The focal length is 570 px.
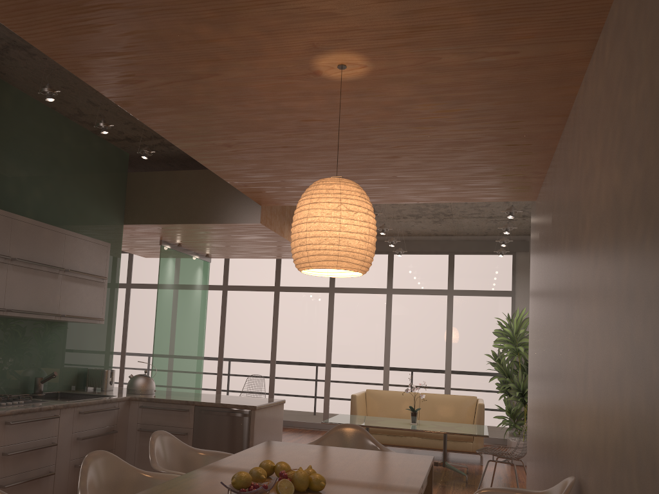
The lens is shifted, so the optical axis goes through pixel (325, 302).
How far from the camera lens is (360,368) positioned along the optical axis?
9736mm

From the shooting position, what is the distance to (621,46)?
2.05 metres

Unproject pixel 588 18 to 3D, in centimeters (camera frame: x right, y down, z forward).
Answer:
(107, -116, 232)

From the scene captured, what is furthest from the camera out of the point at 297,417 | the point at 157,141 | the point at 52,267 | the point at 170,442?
the point at 297,417

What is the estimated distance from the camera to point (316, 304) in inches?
395

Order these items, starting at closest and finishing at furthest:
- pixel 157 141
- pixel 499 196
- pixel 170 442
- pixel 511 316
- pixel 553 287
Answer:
pixel 170 442
pixel 553 287
pixel 499 196
pixel 157 141
pixel 511 316

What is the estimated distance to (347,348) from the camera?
983 centimetres

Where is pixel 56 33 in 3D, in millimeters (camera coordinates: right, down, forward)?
(-1242, -1243, 2624)

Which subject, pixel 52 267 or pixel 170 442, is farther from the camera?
pixel 52 267

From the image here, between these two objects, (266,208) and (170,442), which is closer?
(170,442)

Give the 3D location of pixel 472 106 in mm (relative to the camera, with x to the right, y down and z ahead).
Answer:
(823, -1097, 3182)

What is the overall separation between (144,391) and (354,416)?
9.60 feet

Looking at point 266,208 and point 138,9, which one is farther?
point 266,208

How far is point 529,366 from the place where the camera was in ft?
17.0

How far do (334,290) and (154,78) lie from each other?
279 inches

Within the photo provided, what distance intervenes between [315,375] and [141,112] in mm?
6945

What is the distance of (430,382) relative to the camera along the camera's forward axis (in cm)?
941

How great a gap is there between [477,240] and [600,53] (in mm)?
7156

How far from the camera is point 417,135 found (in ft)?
12.0

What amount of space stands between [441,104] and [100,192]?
12.6 ft

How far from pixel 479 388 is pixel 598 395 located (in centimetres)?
714

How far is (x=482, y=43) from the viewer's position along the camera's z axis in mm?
2536

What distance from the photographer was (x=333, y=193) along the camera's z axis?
8.43 feet
